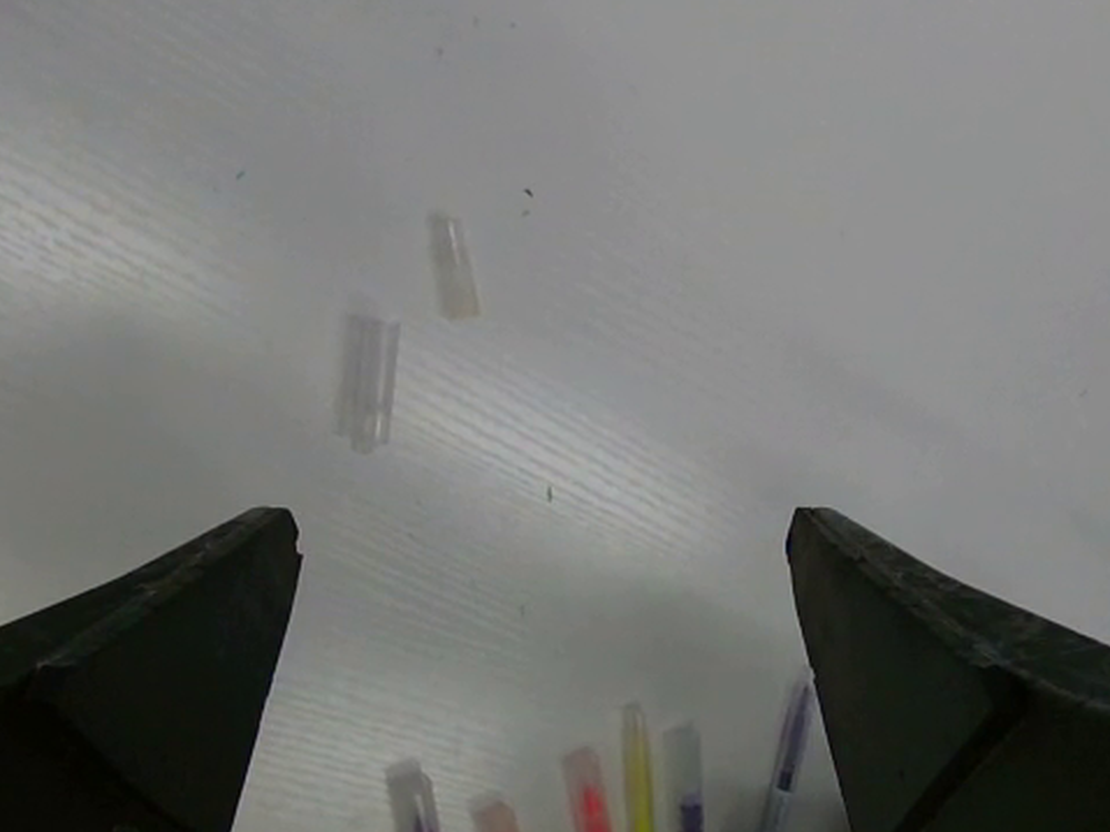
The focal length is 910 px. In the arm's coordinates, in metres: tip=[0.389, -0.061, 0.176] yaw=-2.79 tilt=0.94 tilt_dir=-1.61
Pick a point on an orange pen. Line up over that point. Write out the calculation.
Orange pen: at (494, 819)
Spot straight below the gripper: (328, 457)
Offset right in the picture ≈ 0.059 m
Offset up in the picture ≈ -0.136 m
Picture right, in the arm's axes = (cos(yaw), sin(yaw)) = (cos(-2.79), sin(-2.79)) = (-0.939, -0.344)
Picture up, in the arm's axes = (-sin(yaw), cos(yaw)) = (0.344, -0.939)
Move = offset right × picture right + offset up × picture up = 0.059 × (-0.939, -0.344) + (-0.136) × (0.344, -0.939) = (-0.102, 0.107) m
Goal = tip + move = (0.389, -0.061) + (-0.102, 0.107) = (0.287, 0.046) m
Distance to move = √((-0.102)² + 0.107²) = 0.148 m
Lined up already (within 0.02 m)? 0.148 ≥ 0.02, so no
